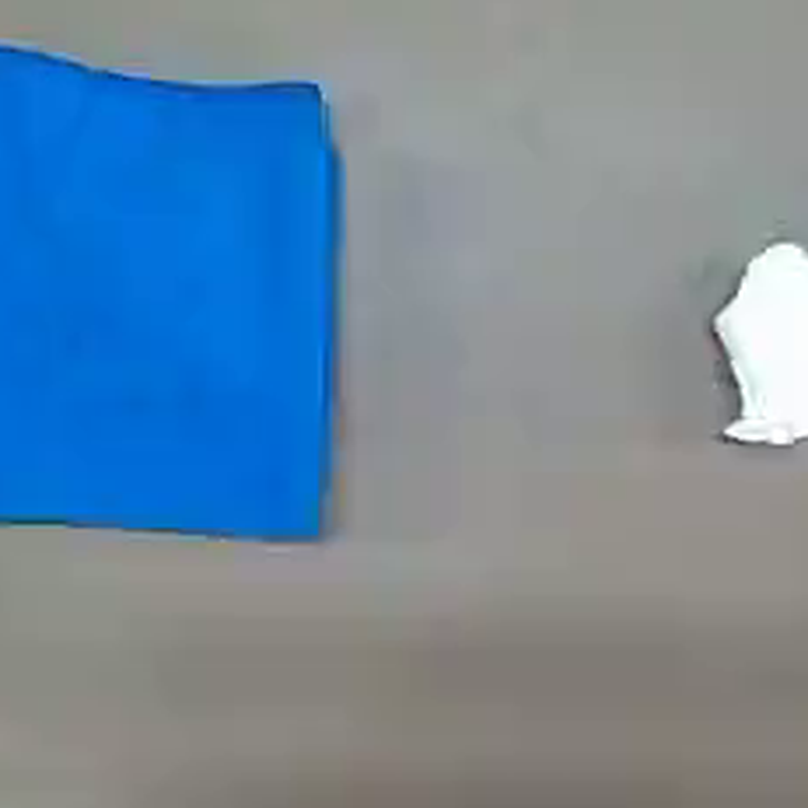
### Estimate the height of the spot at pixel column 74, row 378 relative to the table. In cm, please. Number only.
1.6

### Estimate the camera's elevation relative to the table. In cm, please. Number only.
57.9

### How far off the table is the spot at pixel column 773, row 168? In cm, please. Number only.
0.0

